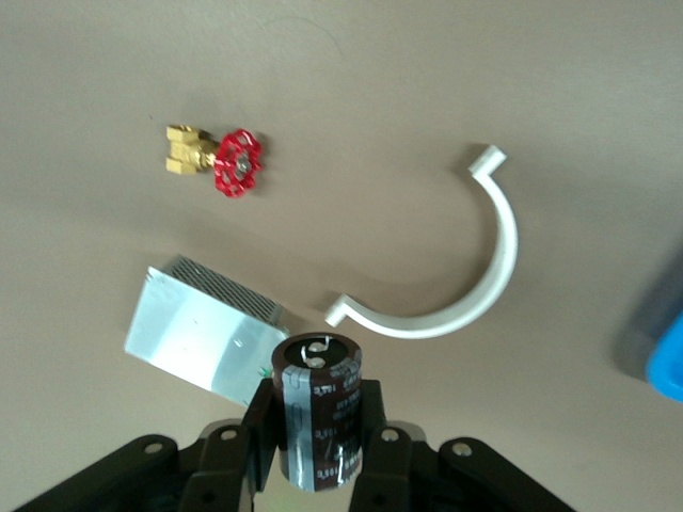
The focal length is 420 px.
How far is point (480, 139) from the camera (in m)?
0.317
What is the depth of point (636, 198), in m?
0.323
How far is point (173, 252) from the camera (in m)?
0.381
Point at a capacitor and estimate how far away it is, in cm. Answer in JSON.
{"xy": [316, 367], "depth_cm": 13.0}
